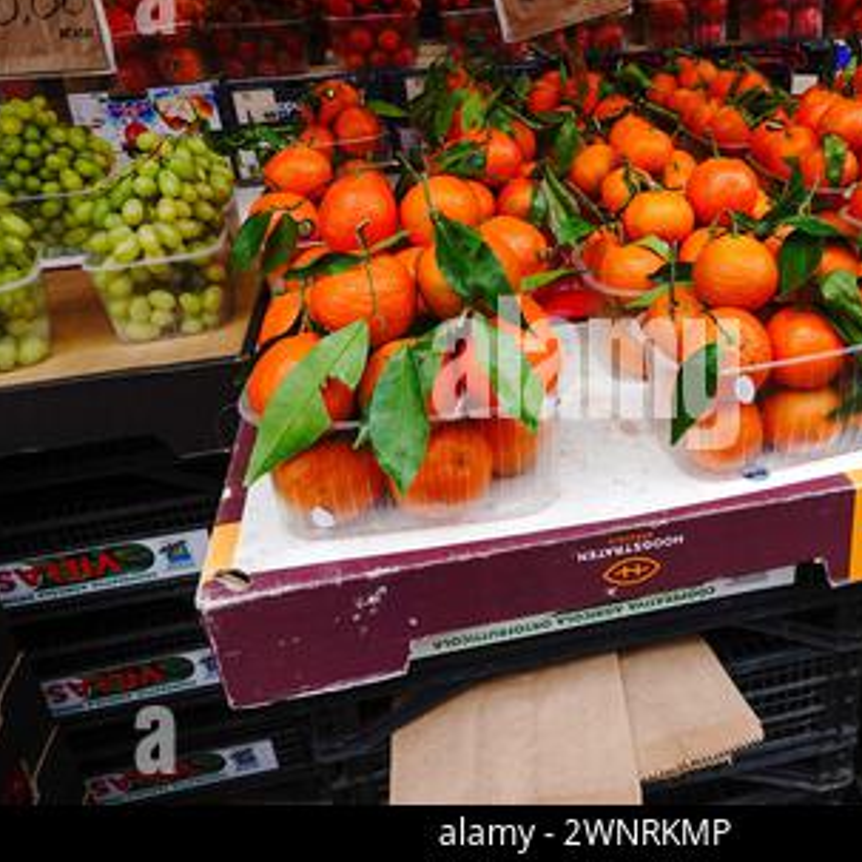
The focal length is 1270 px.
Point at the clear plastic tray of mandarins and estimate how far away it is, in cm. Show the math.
Pixel: (439, 487)
Opposite edges: (274, 490), (556, 462)
Span in pixels = sqrt((556 - 274)^2 + (490 - 462)^2) = 283 px
True span ≈ 18.9 cm
Depth = focal length * true span / span in pixels = 1270 * 18.9 / 283 = 84.8 cm
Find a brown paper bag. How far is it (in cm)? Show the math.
Pixel: (522, 743)
Opposite edges: (391, 766), (630, 726)
Span in pixels = sqrt((630 - 391)^2 + (766 - 726)^2) = 242 px
True span ≈ 17.1 cm
Depth = focal length * true span / span in pixels = 1270 * 17.1 / 242 = 89.7 cm
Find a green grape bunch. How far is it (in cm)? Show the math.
Pixel: (160, 240)
Opposite edges: (152, 339), (172, 137)
Span in pixels = sqrt((172 - 152)^2 + (339 - 137)^2) = 203 px
True span ≈ 18.0 cm
Depth = focal length * true span / span in pixels = 1270 * 18.0 / 203 = 112.6 cm
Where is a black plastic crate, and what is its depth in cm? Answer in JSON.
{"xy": [746, 635], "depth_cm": 101.9}
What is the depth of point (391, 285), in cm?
86.4
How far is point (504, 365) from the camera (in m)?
0.809
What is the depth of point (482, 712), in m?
0.928
